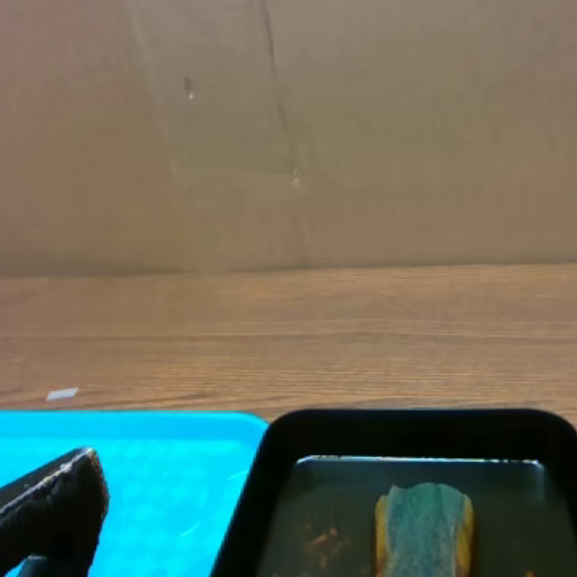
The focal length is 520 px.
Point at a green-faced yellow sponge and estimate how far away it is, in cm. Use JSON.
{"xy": [425, 513], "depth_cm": 27.5}
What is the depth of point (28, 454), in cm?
39.0
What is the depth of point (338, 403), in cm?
41.4
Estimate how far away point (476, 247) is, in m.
0.622
